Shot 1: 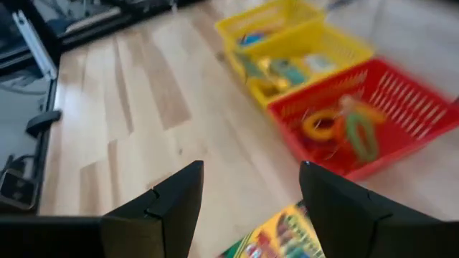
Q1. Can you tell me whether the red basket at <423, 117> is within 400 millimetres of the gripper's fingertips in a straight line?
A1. yes

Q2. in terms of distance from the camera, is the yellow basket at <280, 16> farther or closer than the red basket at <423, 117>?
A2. farther

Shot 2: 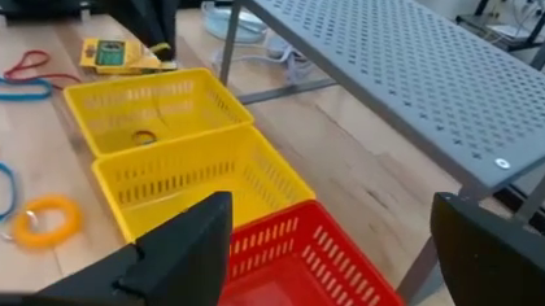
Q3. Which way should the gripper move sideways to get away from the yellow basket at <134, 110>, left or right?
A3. right

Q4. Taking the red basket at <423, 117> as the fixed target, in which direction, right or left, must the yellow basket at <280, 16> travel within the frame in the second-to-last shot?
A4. right

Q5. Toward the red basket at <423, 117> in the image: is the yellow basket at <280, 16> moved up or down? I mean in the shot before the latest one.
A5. down

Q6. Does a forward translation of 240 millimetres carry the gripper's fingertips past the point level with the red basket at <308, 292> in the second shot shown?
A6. yes

